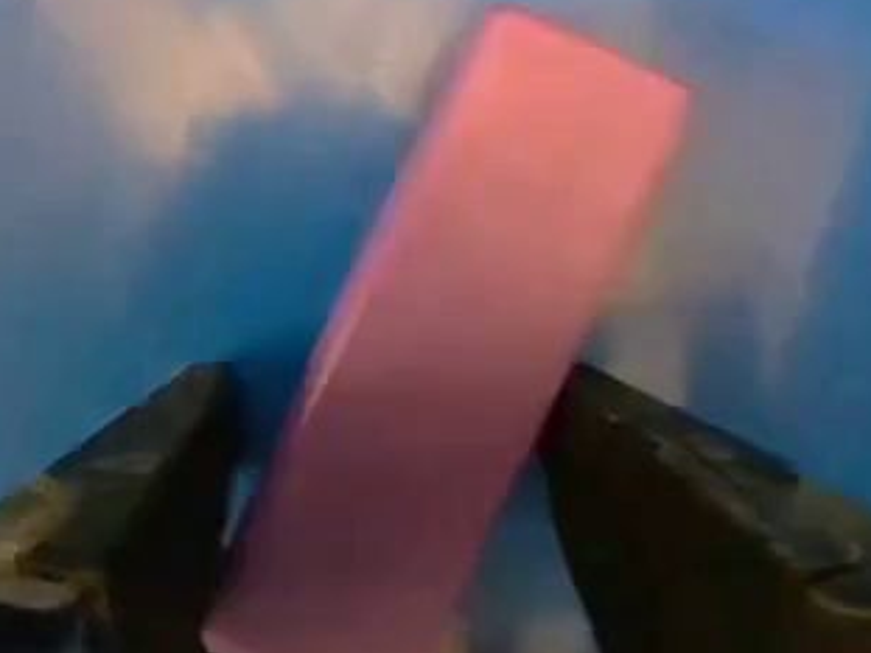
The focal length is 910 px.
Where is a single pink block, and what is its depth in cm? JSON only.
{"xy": [460, 340], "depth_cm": 9.7}
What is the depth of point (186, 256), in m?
0.11
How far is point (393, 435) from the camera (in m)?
0.10
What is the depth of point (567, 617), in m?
0.11
